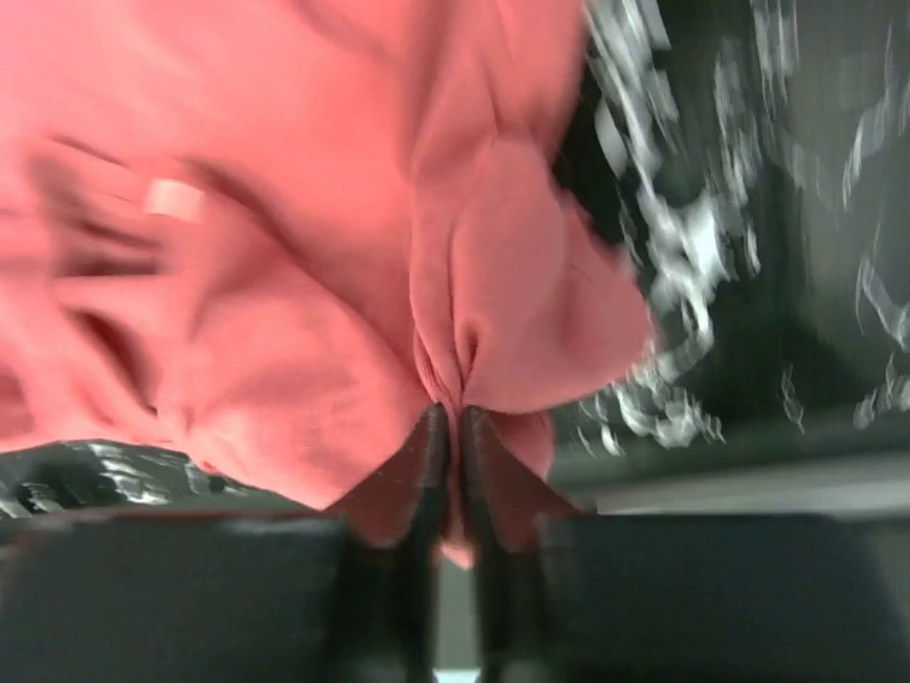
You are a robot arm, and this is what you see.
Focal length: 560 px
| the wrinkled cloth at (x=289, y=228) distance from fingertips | 13.7 cm |
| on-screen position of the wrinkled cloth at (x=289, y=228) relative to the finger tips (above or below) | above |
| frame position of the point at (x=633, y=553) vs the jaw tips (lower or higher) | lower |
